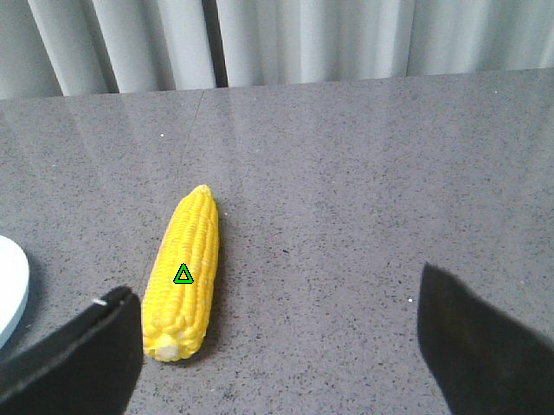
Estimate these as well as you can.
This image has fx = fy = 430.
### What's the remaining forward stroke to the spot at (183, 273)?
167 mm.

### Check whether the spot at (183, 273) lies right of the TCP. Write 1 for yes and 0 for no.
0

